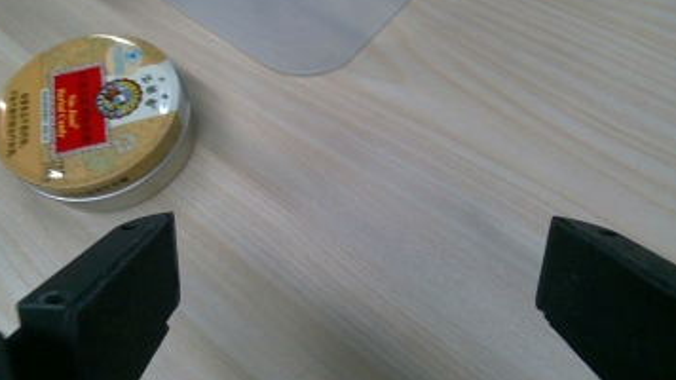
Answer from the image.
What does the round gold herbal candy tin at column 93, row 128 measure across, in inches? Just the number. 2.6
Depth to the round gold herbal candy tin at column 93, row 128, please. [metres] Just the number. 0.149
